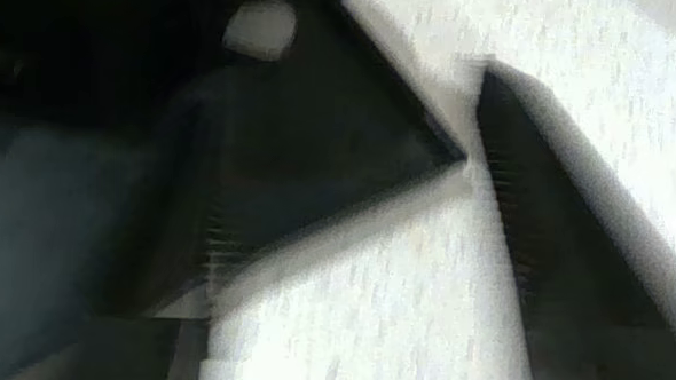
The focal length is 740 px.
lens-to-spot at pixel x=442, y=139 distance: 31 cm
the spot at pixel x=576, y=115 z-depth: 34 cm
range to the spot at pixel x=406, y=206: 28 cm
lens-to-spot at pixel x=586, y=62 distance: 36 cm
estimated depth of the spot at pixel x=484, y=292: 27 cm
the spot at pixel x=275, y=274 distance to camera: 25 cm
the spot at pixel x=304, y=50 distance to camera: 31 cm
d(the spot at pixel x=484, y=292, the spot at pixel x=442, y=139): 7 cm
